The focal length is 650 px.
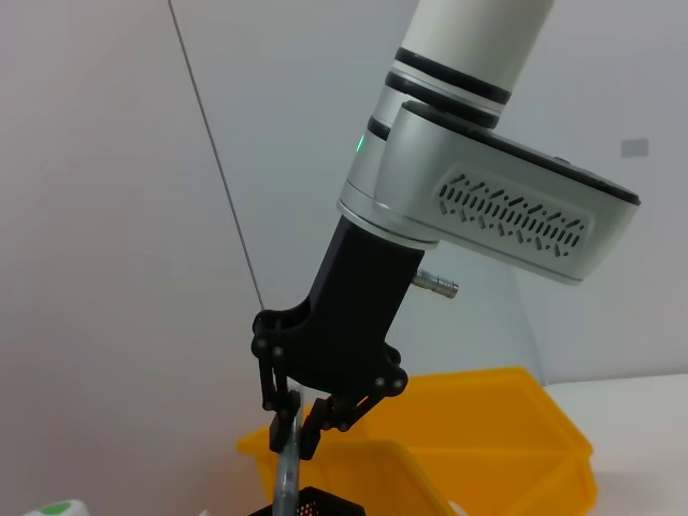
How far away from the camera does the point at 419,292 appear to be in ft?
2.542

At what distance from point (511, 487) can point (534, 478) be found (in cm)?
2.3

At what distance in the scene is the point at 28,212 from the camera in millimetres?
511

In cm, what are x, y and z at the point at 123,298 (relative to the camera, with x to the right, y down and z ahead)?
(-17.7, 3.1, 54.5)

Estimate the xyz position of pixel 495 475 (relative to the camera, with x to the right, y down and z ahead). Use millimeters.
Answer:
(120, 163, 501)

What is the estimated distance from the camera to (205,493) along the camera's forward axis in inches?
21.95

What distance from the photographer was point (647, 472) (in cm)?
53.6

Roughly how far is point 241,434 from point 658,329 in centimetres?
50.5

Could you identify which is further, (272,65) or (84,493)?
(272,65)

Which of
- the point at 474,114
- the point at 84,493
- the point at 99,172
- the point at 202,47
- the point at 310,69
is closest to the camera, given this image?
the point at 474,114

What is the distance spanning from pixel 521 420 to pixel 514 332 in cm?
40.7

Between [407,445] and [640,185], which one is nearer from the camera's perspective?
[407,445]

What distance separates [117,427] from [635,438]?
1.517ft

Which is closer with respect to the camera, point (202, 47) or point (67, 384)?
point (67, 384)

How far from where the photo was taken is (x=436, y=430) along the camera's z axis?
1.778 feet

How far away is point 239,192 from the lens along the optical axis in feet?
2.102

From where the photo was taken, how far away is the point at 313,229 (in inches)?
27.20

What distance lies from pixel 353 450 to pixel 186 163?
321 mm

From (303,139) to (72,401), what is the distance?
356mm

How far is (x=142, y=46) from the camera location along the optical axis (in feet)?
1.990

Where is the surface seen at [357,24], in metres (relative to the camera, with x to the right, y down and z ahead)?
(0.025, -0.288, 0.801)

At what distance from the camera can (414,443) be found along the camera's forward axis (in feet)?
1.848

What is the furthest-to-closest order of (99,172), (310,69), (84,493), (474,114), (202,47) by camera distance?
(310,69) > (202,47) > (99,172) > (84,493) > (474,114)
